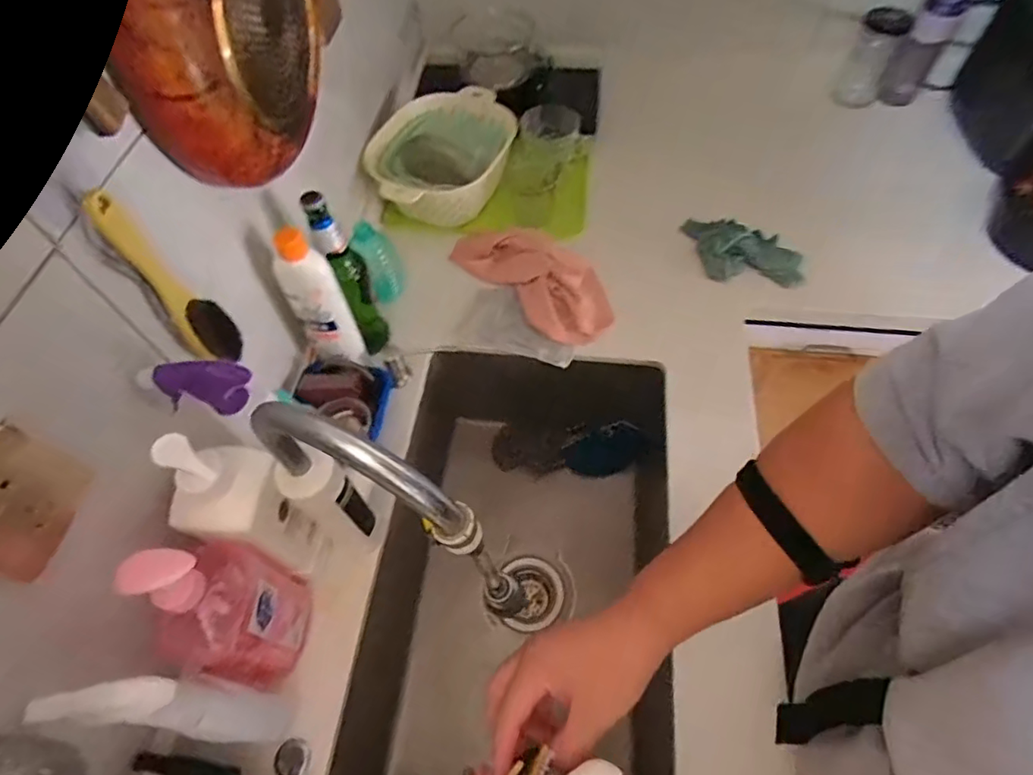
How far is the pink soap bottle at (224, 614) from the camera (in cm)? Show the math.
Edge pixels: (114, 588), (311, 588)
Real span parallel to the image plane ≈ 17.9 cm
Apparent span = 311 − 114 = 197 px
Focal length ≈ 550 px
Distance = focal length × real span ÷ apparent span = 550 × 17.9 ÷ 197 = 50.0 cm
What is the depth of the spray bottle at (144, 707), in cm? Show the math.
Edge pixels: (31, 700), (290, 729)
Real span parallel to the image plane ≈ 21.9 cm
Apparent span = √((290 − 31)² + (729 − 700)²) = 261 px
Distance = focal length × real span ÷ apparent span = 550 × 21.9 ÷ 261 = 46.1 cm
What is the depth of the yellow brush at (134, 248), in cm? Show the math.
Edge pixels: (81, 199), (239, 360)
Real span parallel to the image plane ≈ 19.4 cm
Apparent span = √((239 − 81)² + (360 − 199)²) = 226 px
Distance = focal length × real span ÷ apparent span = 550 × 19.4 ÷ 226 = 47.2 cm
